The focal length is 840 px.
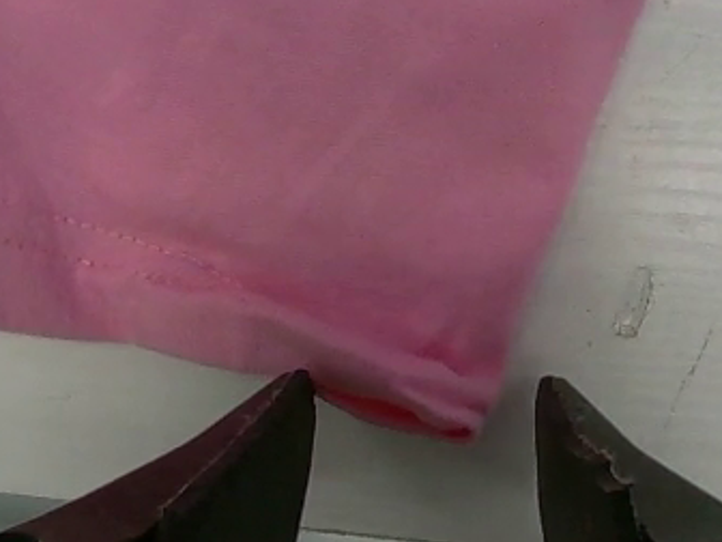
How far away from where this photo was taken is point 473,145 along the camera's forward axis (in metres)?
0.138

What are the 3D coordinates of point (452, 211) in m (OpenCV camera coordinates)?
(0.016, -0.010, 0.142)

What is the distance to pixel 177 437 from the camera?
0.170 metres

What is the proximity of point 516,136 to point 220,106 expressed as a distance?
0.049 meters

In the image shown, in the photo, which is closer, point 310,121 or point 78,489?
point 310,121

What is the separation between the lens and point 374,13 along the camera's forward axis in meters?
0.133

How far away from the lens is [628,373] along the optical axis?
0.493 ft

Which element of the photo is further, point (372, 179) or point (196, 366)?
point (196, 366)

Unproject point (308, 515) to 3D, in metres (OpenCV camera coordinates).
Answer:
(-0.011, 0.050, 0.172)

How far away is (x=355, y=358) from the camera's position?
0.152 metres

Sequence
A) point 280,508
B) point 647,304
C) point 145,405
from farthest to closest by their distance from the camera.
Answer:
point 145,405
point 647,304
point 280,508

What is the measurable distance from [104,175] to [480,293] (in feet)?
0.221

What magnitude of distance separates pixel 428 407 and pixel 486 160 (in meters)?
0.046

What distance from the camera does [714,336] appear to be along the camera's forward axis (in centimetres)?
14.5

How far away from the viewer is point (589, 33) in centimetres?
12.9

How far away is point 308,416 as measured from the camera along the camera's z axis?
0.143 m

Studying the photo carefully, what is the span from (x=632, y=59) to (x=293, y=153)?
0.188 feet

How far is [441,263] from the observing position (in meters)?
0.145

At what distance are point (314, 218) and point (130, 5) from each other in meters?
0.044

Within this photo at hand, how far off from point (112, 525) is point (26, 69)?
0.089m

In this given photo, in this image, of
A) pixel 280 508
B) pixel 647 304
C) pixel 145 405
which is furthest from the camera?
pixel 145 405

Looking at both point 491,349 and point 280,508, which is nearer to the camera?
point 280,508

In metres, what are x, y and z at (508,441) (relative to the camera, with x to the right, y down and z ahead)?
(0.028, 0.033, 0.159)
